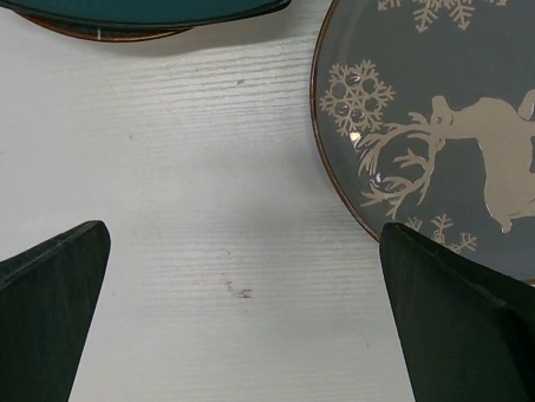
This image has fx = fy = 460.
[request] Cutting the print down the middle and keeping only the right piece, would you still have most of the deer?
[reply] yes
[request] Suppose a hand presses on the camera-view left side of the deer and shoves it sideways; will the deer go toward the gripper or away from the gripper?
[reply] away from the gripper
